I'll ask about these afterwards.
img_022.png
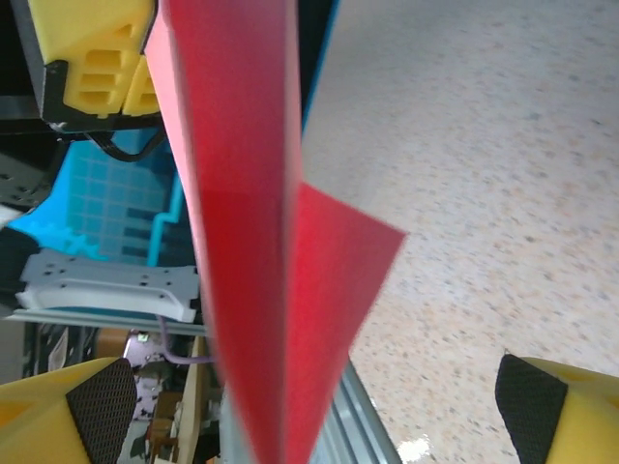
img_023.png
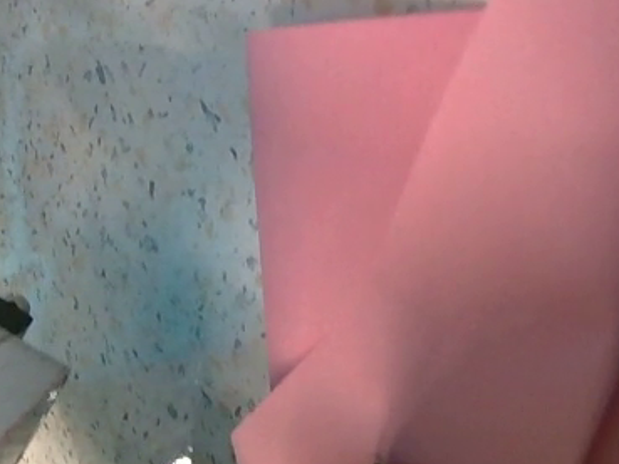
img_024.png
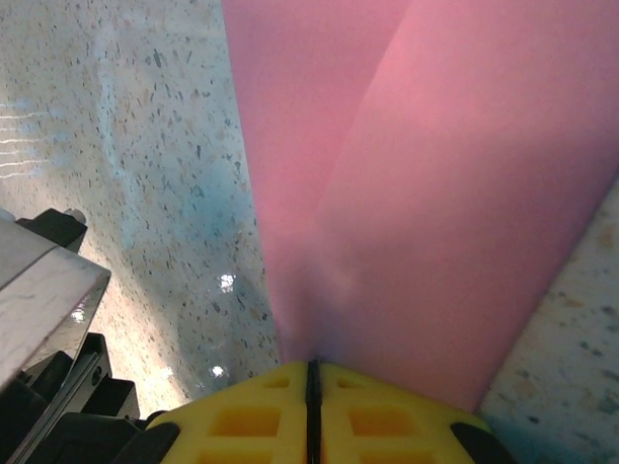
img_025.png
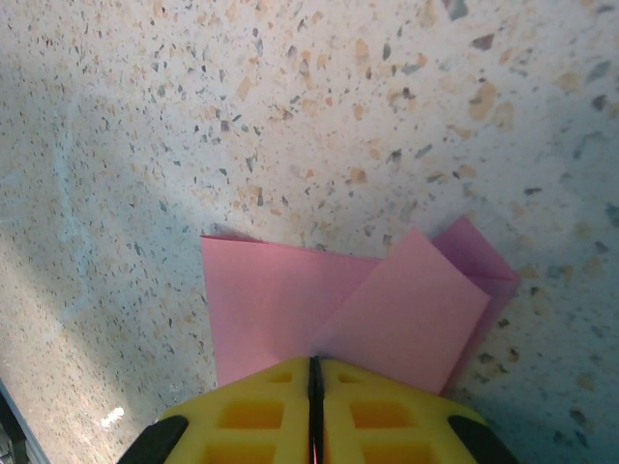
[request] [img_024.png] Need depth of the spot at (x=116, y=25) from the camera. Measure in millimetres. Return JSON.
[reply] {"result_mm": 123}
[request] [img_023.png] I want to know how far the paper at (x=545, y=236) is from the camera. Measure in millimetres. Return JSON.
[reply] {"result_mm": 68}
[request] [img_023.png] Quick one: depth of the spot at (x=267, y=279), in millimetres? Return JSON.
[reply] {"result_mm": 111}
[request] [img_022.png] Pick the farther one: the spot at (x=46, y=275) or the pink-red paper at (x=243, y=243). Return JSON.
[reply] {"result": "spot at (x=46, y=275)"}
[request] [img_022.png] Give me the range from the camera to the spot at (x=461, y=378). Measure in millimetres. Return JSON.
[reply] {"result_mm": 242}
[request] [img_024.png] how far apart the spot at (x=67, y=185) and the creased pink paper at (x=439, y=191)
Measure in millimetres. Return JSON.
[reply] {"result_mm": 216}
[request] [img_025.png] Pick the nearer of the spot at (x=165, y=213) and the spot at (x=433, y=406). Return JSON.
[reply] {"result": "spot at (x=433, y=406)"}
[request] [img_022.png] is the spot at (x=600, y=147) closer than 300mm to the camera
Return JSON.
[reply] {"result": true}
